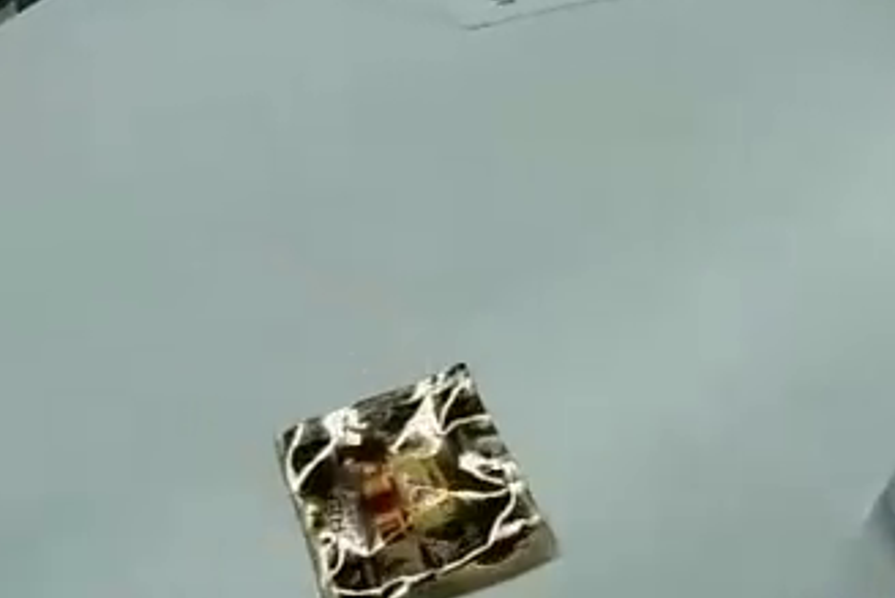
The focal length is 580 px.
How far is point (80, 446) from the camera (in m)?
0.165
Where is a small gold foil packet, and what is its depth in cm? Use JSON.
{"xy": [410, 492], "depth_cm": 16.0}
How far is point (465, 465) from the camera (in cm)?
16.4
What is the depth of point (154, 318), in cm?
19.4
